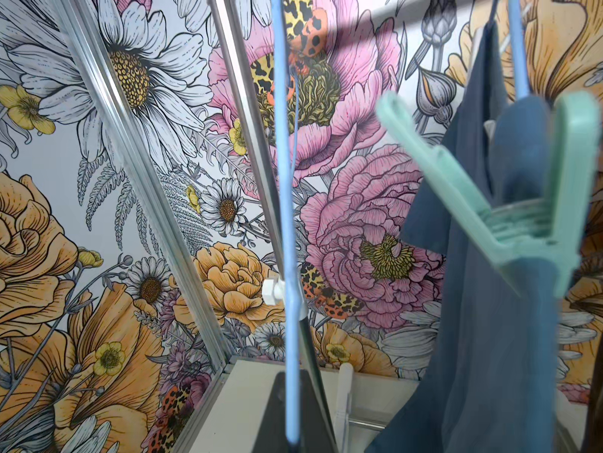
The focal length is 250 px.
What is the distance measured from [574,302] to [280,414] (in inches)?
22.40

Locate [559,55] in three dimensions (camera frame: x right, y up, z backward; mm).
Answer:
(303, 187, -320)

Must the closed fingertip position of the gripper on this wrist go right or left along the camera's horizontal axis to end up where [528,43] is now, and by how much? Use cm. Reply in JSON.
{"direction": "right", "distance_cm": 27.4}

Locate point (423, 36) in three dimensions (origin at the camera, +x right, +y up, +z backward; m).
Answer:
(0.158, 0.230, -0.346)

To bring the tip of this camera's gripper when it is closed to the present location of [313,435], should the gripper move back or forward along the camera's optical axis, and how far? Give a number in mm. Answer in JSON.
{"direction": "back", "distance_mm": 30}

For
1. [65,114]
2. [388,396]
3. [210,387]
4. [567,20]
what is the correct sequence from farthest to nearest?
[210,387], [388,396], [65,114], [567,20]

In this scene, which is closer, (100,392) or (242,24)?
(242,24)

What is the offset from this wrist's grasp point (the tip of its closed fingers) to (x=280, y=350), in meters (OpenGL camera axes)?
(-0.056, -0.265, -0.589)

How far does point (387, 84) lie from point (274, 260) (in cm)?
36.9

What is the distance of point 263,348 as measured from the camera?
0.70 m

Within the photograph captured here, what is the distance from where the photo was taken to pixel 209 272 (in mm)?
634

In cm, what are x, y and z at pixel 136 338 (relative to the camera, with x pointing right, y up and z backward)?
(-35.0, -22.2, -51.2)

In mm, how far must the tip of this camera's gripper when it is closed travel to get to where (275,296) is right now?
197

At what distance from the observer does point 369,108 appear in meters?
0.39

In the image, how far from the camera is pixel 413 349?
0.55 metres

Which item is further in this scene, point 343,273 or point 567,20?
point 343,273

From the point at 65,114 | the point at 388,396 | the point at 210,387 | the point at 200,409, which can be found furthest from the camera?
the point at 210,387

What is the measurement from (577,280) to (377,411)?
411 millimetres

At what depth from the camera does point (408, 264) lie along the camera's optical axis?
1.559ft

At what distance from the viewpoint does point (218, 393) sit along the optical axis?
0.65 metres

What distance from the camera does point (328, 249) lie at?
20.11 inches

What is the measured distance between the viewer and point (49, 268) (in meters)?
0.39

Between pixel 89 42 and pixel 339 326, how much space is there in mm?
713

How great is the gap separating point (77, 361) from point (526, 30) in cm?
78.7

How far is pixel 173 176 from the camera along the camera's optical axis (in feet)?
1.78

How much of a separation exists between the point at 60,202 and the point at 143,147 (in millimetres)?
181
